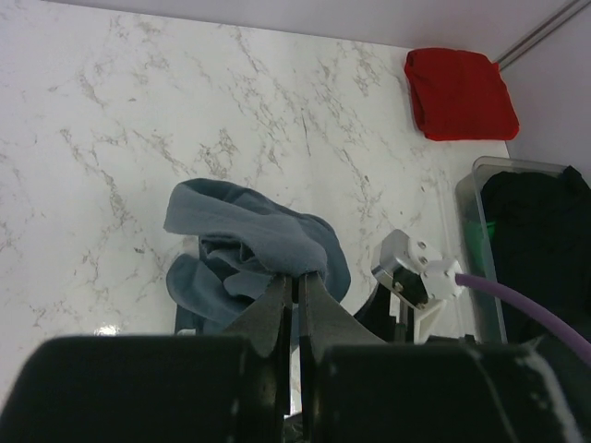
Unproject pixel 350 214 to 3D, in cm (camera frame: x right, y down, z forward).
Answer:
(9.1, -1.5, 66.6)

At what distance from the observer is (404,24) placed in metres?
0.755

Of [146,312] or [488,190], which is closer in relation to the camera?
[146,312]

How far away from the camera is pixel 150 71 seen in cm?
60.6

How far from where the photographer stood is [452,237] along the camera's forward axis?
0.733 meters

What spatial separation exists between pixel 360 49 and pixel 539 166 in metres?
0.462

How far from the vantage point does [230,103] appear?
64.0 cm

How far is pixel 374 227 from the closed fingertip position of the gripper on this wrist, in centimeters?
54.4

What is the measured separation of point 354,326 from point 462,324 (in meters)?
0.695

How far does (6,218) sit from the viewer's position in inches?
19.00

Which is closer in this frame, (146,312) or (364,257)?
(146,312)

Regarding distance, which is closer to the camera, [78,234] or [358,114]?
[78,234]

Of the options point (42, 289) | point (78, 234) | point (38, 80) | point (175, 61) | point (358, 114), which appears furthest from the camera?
point (358, 114)

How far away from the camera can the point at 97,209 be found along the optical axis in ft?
1.719

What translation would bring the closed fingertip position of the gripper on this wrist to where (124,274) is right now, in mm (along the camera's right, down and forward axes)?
(-251, 56, 365)

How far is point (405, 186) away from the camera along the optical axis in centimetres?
72.5

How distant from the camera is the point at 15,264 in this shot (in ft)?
1.553

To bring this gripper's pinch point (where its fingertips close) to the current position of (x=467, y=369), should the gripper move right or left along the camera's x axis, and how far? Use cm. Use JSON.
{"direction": "right", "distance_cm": 1.6}

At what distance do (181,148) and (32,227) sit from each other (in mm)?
237

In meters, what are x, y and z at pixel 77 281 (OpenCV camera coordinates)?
(-0.307, 0.080, 0.492)

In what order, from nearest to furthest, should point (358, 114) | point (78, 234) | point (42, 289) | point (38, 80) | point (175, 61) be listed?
point (42, 289)
point (78, 234)
point (38, 80)
point (175, 61)
point (358, 114)

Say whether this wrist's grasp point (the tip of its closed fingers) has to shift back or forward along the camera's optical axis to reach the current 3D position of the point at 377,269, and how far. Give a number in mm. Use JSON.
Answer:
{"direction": "forward", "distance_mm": 91}

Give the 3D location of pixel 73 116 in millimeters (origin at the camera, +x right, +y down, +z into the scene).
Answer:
(-346, -161, 545)

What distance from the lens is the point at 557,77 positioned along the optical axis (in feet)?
2.646

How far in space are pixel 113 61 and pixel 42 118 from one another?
146 mm

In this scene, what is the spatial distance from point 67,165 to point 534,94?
3.235 feet

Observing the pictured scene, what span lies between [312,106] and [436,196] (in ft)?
1.023
